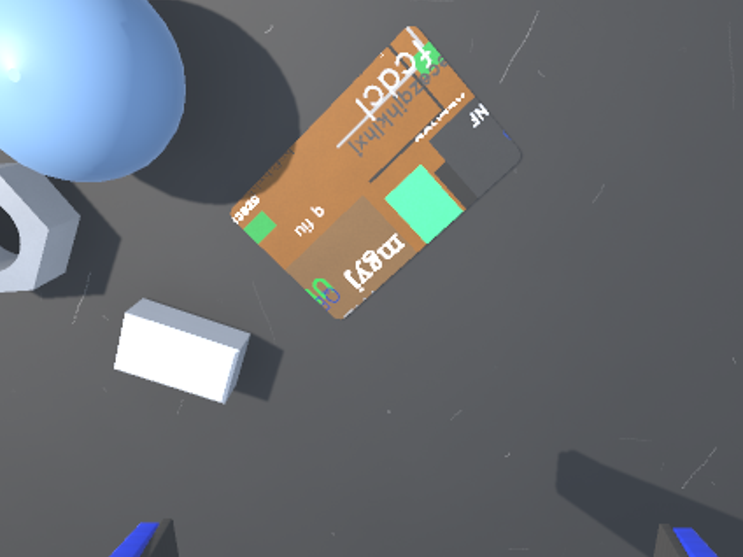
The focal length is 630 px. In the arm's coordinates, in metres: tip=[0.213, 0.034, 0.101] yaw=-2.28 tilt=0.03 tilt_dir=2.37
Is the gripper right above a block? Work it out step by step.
Block: pixel (181, 351)
Spot straight below the gripper: (416, 322)
Gap right in the picture ≈ -0.081 m
Gap up in the picture ≈ -0.004 m
Picture right, in the arm's axes = (cos(yaw), sin(yaw)) = (cos(-2.28), sin(-2.28)) = (-0.651, -0.759)
Picture up, in the arm's axes = (-sin(yaw), cos(yaw)) = (0.759, -0.651)
Move = gap right · picture right + gap up · picture up = -0.081 · (-0.651, -0.759) + (-0.004) · (0.759, -0.651) = (0.050, 0.064) m
Goal = tip + move = (0.213, 0.034) + (0.050, 0.064) = (0.263, 0.098) m
Distance to move = √(0.050² + 0.064²) = 0.081 m
Lined up (within 0.02 m)? 0.081 ≥ 0.02, so no
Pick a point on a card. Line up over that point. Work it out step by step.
Card: pixel (377, 176)
Spot straight below the gripper: (416, 322)
Gap right in the picture ≈ -0.014 m
Gap up in the picture ≈ 0.053 m
Picture right, in the arm's axes = (cos(yaw), sin(yaw)) = (cos(-2.28), sin(-2.28)) = (-0.651, -0.759)
Picture up, in the arm's axes = (-sin(yaw), cos(yaw)) = (0.759, -0.651)
Move = gap right · picture right + gap up · picture up = -0.014 · (-0.651, -0.759) + 0.053 · (0.759, -0.651) = (0.049, -0.024) m
Goal = tip + move = (0.213, 0.034) + (0.049, -0.024) = (0.262, 0.010) m
Distance to move = √(0.049² + (-0.024)²) = 0.055 m
Lined up to begin with (within 0.02 m)? 0.055 ≥ 0.02, so no
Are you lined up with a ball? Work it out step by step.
Ball: pixel (65, 67)
Spot straight below the gripper: (416, 322)
Gap right in the picture ≈ -0.083 m
Gap up in the picture ≈ 0.084 m
Picture right, in the arm's axes = (cos(yaw), sin(yaw)) = (cos(-2.28), sin(-2.28)) = (-0.651, -0.759)
Picture up, in the arm's axes = (-sin(yaw), cos(yaw)) = (0.759, -0.651)
Move = gap right · picture right + gap up · picture up = -0.083 · (-0.651, -0.759) + 0.084 · (0.759, -0.651) = (0.118, 0.008) m
Goal = tip + move = (0.213, 0.034) + (0.118, 0.008) = (0.331, 0.042) m
Distance to move = √(0.118² + 0.008²) = 0.118 m
Lined up (within 0.02 m)? 0.118 ≥ 0.02, so no
